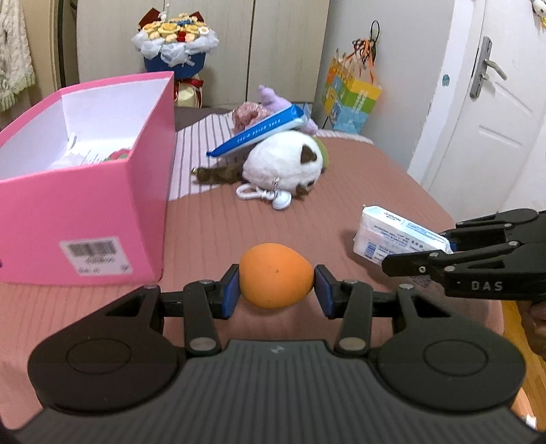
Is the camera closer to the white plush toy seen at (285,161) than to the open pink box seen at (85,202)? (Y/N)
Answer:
N
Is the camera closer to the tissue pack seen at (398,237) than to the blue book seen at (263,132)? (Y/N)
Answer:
Y
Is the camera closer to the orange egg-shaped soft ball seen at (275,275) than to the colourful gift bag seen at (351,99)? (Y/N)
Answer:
Y
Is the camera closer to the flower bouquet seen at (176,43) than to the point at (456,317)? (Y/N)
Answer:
N
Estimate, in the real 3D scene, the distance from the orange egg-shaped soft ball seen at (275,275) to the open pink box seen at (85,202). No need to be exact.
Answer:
approximately 12 centimetres
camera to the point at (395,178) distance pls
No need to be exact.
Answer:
approximately 38 centimetres
